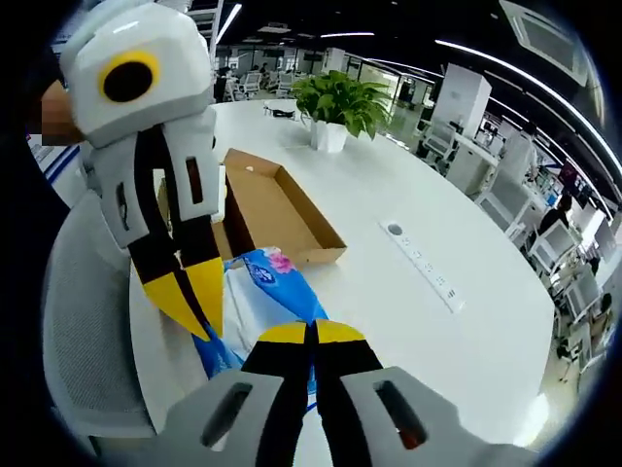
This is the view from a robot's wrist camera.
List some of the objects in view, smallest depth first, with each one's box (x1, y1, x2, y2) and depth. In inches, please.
white power strip: [380, 221, 465, 313], 15.0 in
open cardboard box: [212, 149, 346, 268], 15.3 in
green potted plant: [293, 71, 391, 153], 23.3 in
gray office chair: [423, 121, 456, 160], 99.4 in
gray office chair: [225, 81, 248, 101], 169.3 in
gray office chair: [240, 72, 262, 98], 171.7 in
gray office chair: [276, 73, 294, 98], 191.9 in
white pillar: [322, 48, 346, 73], 196.3 in

